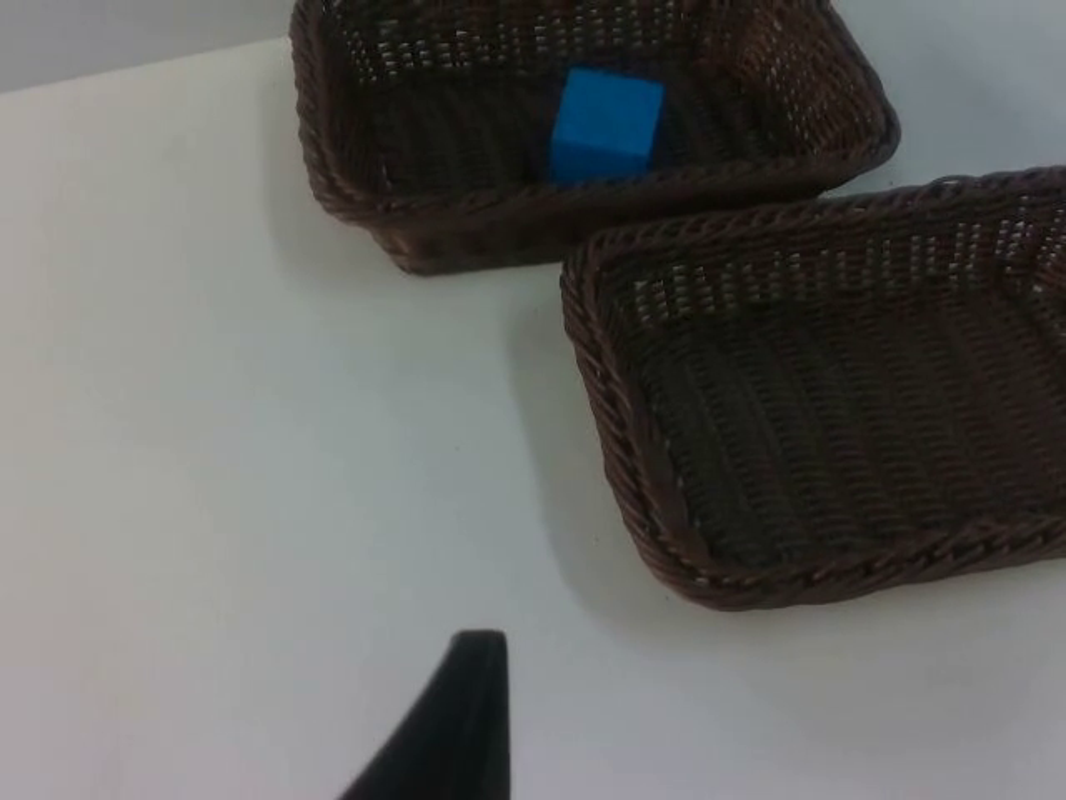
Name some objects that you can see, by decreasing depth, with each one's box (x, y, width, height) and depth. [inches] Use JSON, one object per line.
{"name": "dark brown wicker basket", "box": [291, 0, 608, 273], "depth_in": 22.7}
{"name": "blue cube", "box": [550, 68, 113, 115], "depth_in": 19.9}
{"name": "dark brown wicker basket", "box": [563, 168, 503, 442], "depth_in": 18.9}

